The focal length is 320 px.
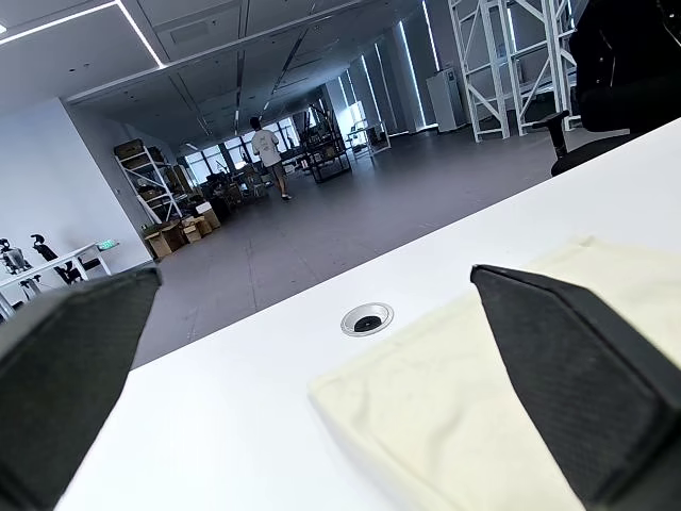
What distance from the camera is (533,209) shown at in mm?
541

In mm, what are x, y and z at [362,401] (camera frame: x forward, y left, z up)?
(274, -20, -113)

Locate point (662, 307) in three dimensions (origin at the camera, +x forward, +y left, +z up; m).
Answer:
(0.256, -0.259, -0.030)

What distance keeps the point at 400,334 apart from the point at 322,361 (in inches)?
3.51

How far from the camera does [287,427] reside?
27.6 cm

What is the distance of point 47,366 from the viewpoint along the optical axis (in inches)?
2.12

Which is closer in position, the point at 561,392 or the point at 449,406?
the point at 561,392

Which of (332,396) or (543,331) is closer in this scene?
(543,331)

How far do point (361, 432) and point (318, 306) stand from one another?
254 mm

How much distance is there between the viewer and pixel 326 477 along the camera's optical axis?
0.221 metres

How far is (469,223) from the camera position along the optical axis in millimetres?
588

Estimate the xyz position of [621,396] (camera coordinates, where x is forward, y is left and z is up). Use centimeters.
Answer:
(4.8, -4.2, -1.9)

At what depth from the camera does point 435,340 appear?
1.040ft

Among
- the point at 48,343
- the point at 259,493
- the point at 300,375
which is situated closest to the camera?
the point at 48,343

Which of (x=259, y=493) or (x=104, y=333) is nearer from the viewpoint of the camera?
(x=104, y=333)

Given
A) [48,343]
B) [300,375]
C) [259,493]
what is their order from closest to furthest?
[48,343] → [259,493] → [300,375]

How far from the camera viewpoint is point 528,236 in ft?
1.511

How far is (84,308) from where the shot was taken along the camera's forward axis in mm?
64

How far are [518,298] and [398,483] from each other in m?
0.177

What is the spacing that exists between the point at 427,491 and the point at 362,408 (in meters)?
0.085

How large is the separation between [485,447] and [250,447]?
18.3cm

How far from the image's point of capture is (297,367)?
0.357 meters
